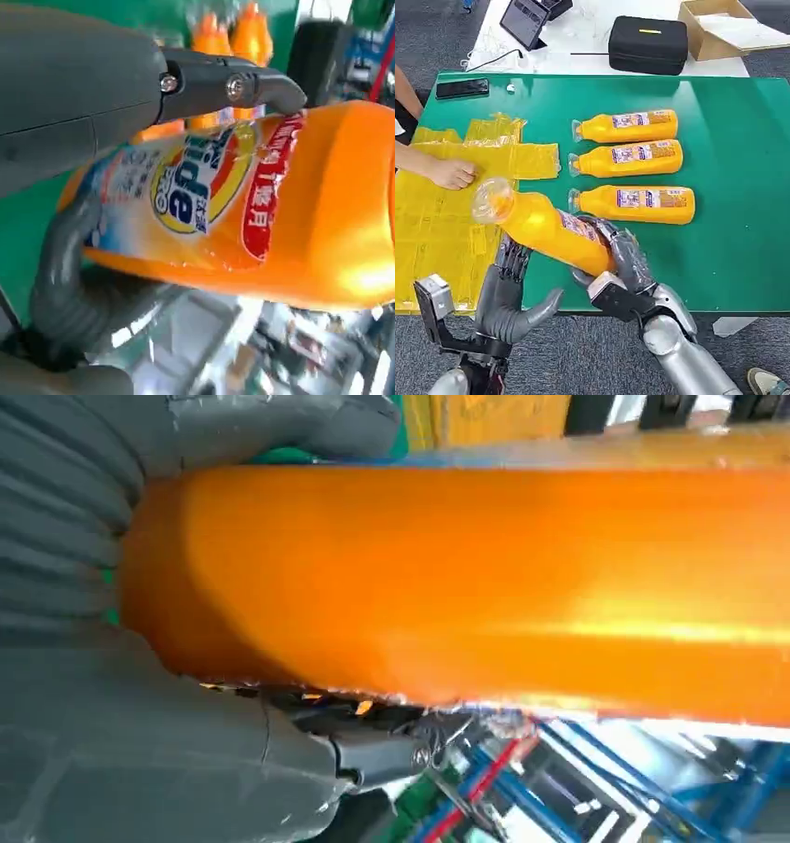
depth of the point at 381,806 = 0.893 meters.
